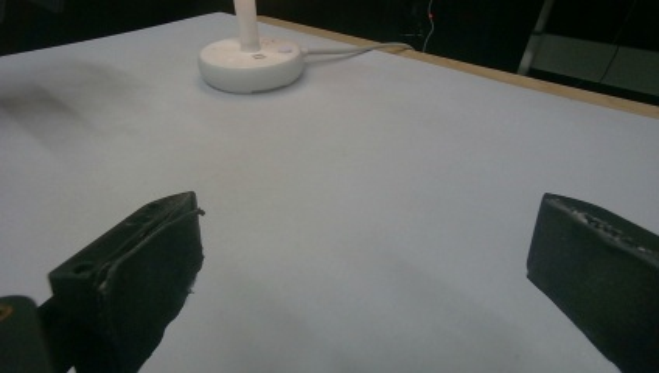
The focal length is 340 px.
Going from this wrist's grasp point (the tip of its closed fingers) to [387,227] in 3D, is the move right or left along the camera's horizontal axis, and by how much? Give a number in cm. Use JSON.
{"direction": "right", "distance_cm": 2.8}

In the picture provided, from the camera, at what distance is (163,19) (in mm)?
621

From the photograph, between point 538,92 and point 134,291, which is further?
point 538,92

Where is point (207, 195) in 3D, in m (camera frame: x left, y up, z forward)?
(0.083, -0.006, 0.231)

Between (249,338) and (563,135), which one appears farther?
(563,135)

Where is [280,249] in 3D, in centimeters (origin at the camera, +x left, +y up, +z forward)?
(2.8, -3.7, 19.6)

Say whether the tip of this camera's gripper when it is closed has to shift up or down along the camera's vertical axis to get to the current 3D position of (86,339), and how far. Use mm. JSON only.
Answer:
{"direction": "down", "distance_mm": 20}

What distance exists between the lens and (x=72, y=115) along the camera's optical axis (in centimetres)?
31.6

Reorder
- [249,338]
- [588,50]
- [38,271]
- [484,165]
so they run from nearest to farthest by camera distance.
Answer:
[249,338] < [38,271] < [484,165] < [588,50]

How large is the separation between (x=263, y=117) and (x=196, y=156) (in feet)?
0.258

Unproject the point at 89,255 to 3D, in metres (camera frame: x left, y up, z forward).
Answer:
(0.043, -0.013, 0.061)

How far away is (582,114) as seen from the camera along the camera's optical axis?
13.13 inches

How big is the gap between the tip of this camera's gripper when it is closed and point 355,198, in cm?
11.9

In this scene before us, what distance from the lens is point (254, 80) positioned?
1.132 feet

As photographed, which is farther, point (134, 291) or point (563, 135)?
point (563, 135)

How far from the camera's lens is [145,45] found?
475 millimetres

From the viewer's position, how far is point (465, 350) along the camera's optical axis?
0.152 metres

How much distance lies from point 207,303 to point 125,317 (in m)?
0.116

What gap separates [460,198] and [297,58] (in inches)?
9.26

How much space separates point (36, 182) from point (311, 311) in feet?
0.725

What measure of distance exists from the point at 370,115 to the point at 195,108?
0.172 m

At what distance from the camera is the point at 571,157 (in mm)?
274

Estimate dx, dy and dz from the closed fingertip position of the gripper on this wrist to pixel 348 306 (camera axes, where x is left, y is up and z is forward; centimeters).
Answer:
(-0.1, -5.3, 5.5)

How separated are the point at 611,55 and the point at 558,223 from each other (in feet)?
5.136

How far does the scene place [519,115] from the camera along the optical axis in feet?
1.077

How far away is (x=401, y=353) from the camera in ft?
0.492

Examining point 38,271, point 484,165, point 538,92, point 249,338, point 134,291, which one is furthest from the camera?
point 538,92
